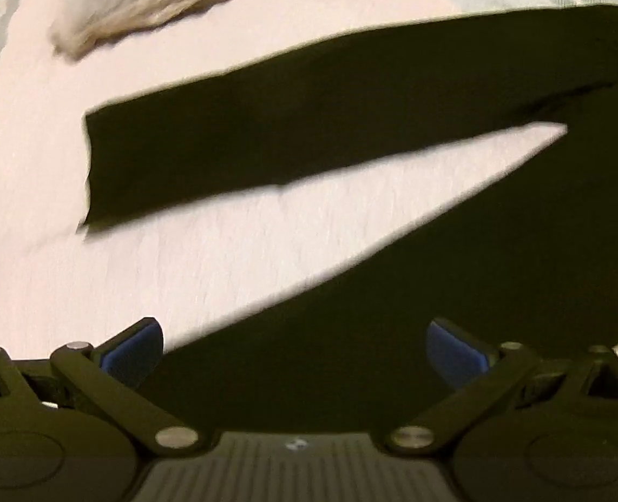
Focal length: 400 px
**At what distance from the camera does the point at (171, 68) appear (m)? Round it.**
Around 0.53 meters.

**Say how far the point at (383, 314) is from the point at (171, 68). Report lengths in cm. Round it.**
Somewhere around 46 centimeters.

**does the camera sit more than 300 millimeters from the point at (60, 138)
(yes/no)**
Yes.

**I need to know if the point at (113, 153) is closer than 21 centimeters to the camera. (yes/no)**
No.

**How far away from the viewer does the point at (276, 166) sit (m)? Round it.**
Roughly 0.44 meters.

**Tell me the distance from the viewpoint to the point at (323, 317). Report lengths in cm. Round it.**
Close to 36 centimeters.

